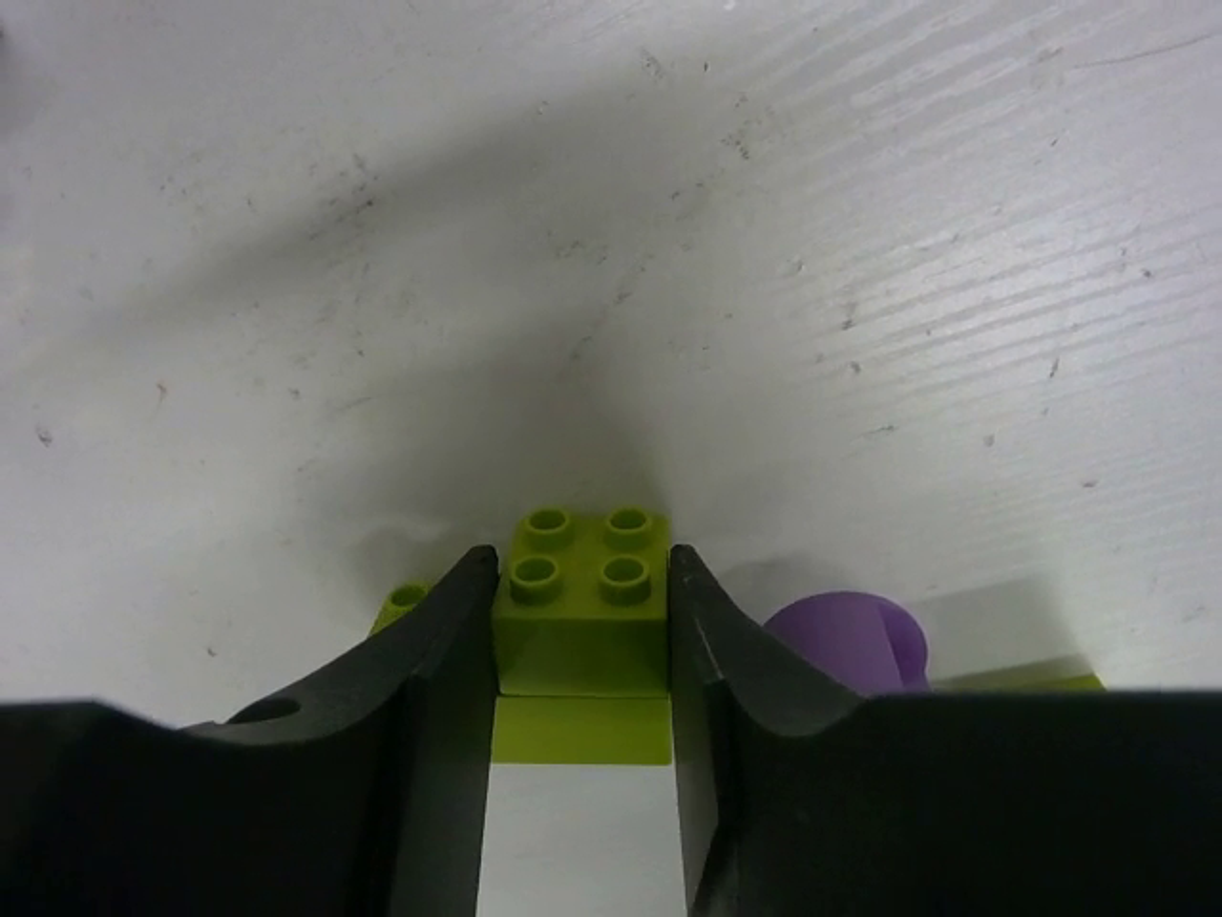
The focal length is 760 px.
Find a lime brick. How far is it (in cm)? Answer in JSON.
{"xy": [541, 730], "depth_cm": 14.4}
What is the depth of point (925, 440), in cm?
14.2
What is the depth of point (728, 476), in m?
0.149
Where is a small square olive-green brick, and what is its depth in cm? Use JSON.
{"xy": [579, 610], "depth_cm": 13.1}
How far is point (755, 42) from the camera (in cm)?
11.2
